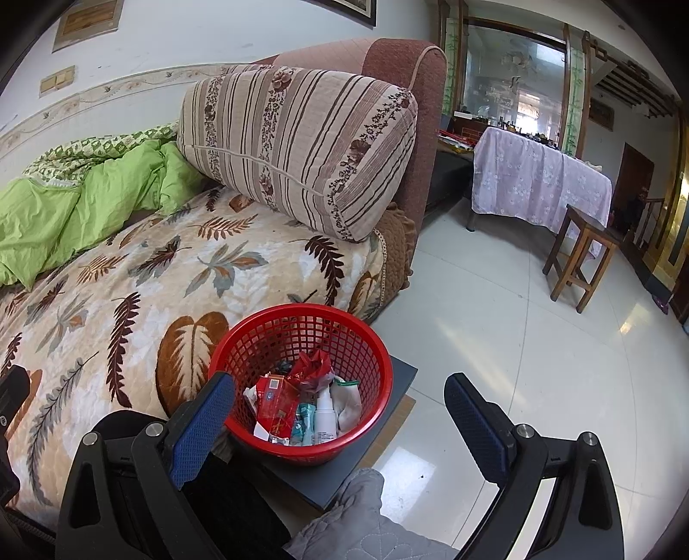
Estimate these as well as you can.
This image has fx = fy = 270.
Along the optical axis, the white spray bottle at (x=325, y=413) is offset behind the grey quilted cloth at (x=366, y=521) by 99 millimeters.
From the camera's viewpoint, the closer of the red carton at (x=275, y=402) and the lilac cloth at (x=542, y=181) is the red carton.
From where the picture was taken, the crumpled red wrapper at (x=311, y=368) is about 341 millimeters away.
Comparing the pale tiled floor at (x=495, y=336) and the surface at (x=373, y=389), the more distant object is the pale tiled floor at (x=495, y=336).
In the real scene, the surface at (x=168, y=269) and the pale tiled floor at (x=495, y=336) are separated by 1081 millimeters, point to point.
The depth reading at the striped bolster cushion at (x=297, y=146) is 446 millimeters.
